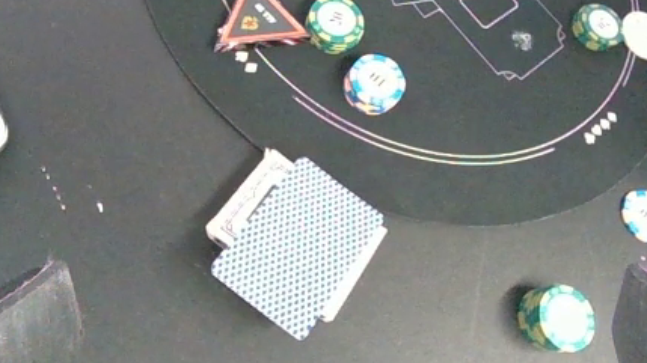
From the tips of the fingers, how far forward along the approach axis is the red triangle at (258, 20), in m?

The along-axis distance from the fingertips to the red triangle at (258, 20) works out to 0.329 metres.

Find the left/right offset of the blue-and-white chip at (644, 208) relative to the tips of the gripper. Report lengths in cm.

To line the gripper up with the blue-and-white chip at (644, 208), it needs to move 22.4 centimetres right.

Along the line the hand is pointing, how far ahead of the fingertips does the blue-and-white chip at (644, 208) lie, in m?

Moving straight along its axis, the tool tip reaches the level of the blue-and-white chip at (644, 208) after 0.297 metres.

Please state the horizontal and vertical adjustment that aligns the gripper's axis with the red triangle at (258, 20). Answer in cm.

To line the gripper up with the red triangle at (258, 20) in its own frame, it should move 6.5 centimetres left and 5.9 centimetres down.

